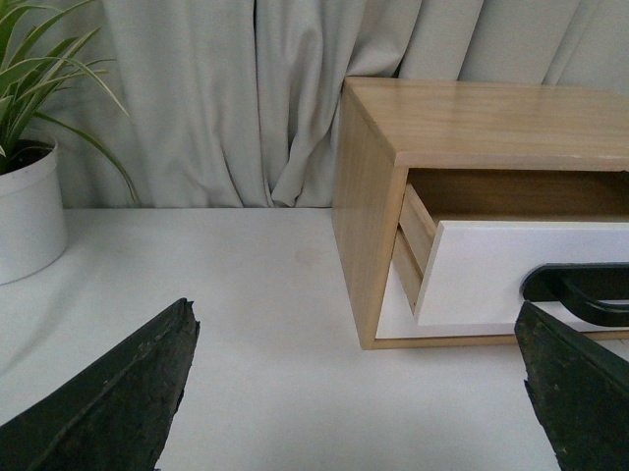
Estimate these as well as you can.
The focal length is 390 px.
Q1. tcp to the drawer at x=490, y=275 along the approach axis, how far
A rough figure will do.
A1. 4 inches.

Q2. How far should the hand move laterally to line up with the drawer at x=490, y=275? A rough figure will do.
A2. 4 inches right.

